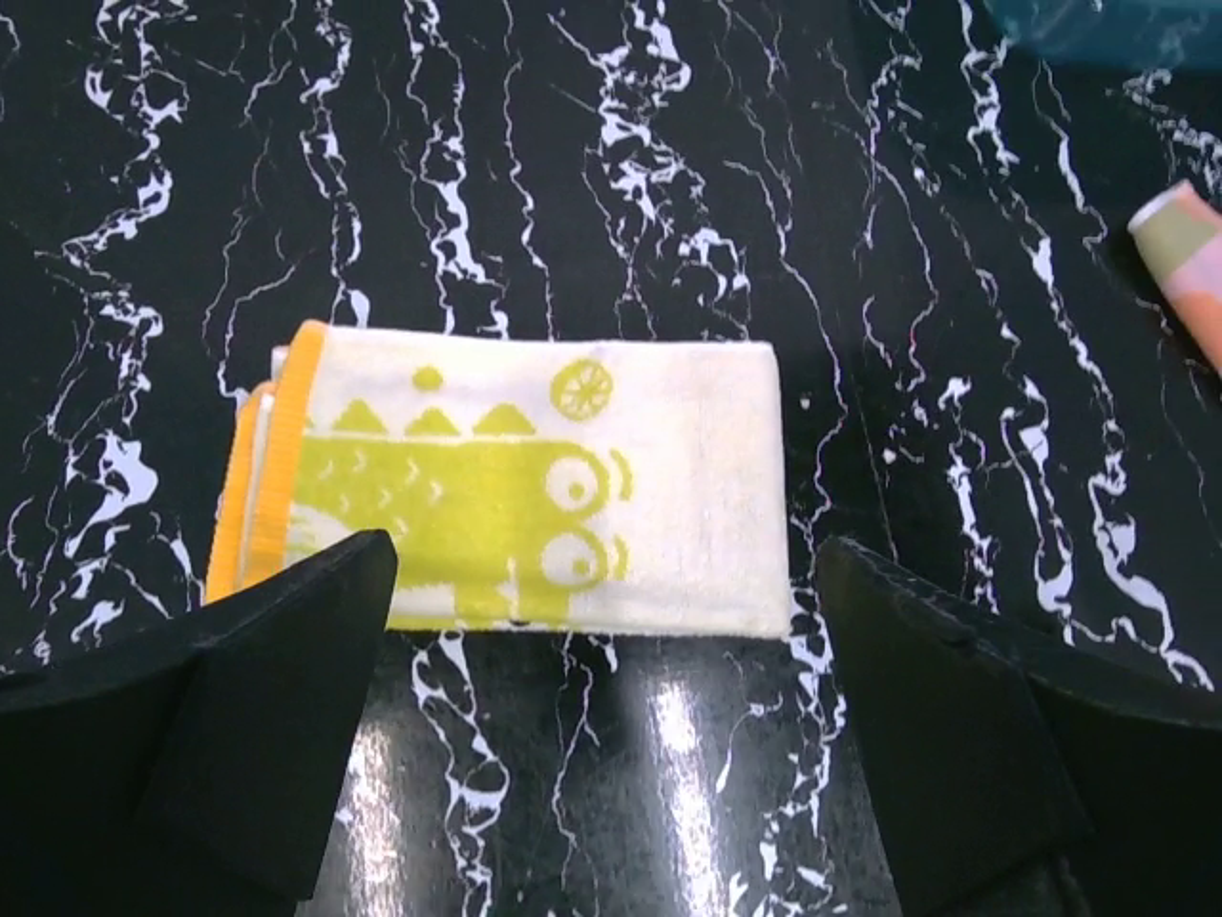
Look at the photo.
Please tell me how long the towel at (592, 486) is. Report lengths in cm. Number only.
25.0
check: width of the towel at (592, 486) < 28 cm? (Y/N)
Y.
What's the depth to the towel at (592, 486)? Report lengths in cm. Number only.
33.9
